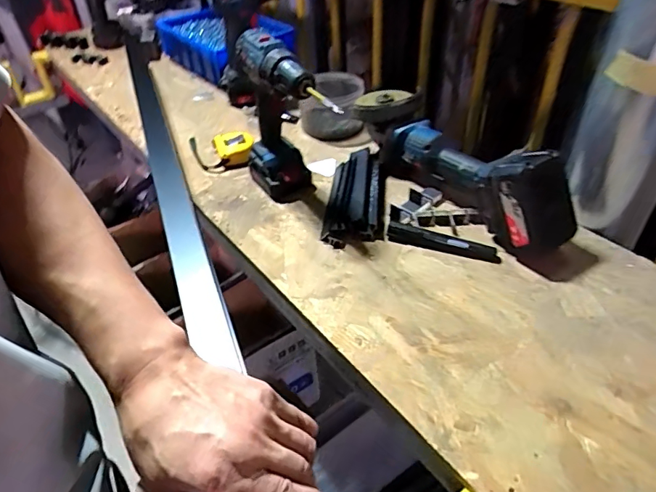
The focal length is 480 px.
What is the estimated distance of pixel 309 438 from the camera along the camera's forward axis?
0.345 m

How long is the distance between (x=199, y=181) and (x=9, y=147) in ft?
1.454

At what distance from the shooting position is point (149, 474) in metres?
0.298

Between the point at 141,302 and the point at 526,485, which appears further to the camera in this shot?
the point at 526,485

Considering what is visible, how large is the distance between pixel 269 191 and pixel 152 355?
0.446 m

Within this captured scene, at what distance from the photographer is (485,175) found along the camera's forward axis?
598 mm

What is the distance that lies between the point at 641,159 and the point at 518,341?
0.277 meters

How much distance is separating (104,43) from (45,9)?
119.5cm

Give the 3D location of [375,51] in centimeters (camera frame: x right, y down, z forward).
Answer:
(12.3, -50.4, 126.2)

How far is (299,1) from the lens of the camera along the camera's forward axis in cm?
133.1

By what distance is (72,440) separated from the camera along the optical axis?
31.3 centimetres

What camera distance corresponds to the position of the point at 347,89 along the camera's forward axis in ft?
2.924

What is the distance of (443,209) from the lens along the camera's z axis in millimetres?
673

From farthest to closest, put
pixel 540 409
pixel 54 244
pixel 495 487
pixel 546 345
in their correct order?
pixel 546 345, pixel 540 409, pixel 495 487, pixel 54 244

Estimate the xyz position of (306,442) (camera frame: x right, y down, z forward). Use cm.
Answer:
(-1.5, 13.9, 34.0)

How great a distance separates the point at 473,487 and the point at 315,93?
43.2 centimetres

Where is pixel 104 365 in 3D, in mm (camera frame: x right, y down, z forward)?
(-148, 79, 316)

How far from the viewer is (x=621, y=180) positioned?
2.028 ft

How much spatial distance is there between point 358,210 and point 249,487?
41.2 cm

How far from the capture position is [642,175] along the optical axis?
1.977 feet

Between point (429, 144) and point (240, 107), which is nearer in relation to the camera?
point (429, 144)

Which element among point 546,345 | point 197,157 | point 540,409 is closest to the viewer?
point 540,409
